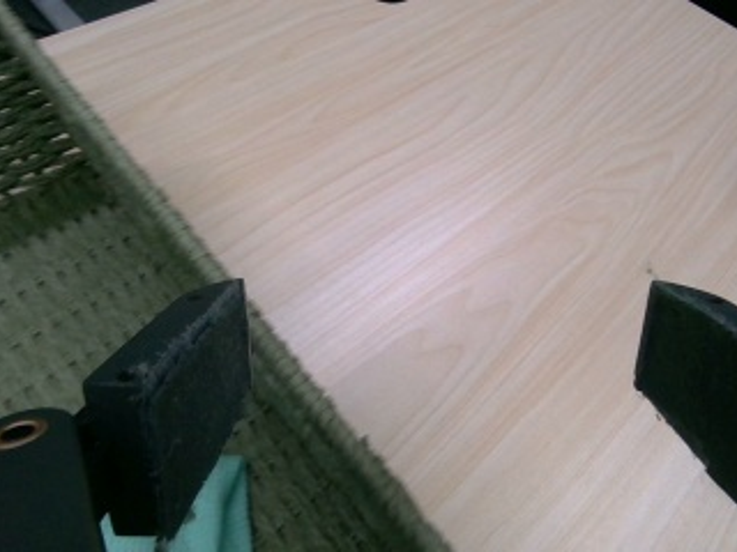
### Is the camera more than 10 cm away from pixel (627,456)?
yes

